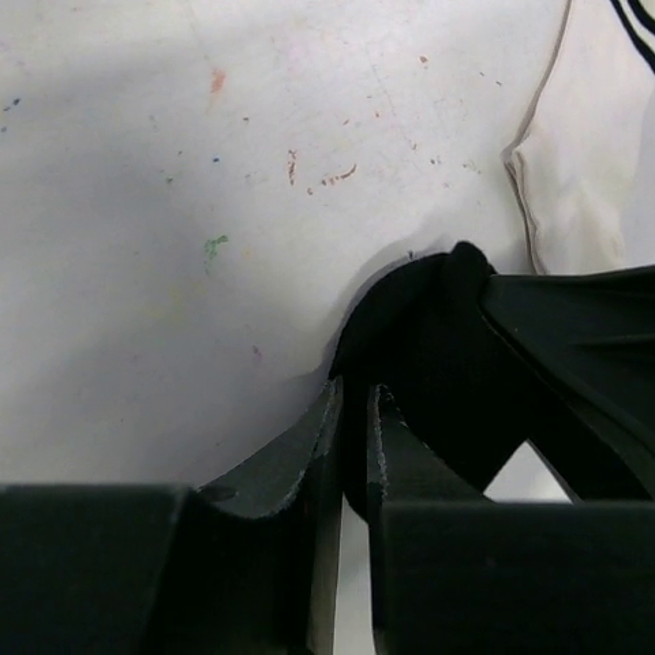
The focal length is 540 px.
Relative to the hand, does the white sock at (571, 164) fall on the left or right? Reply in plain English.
Relative to the gripper, the white sock at (571, 164) is on the right.

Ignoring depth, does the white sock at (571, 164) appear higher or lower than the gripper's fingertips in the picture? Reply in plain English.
In the picture, the white sock at (571, 164) appears higher than the gripper's fingertips.

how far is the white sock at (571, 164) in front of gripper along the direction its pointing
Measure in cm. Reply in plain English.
The gripper's remaining advance to be level with the white sock at (571, 164) is 11.4 centimeters.

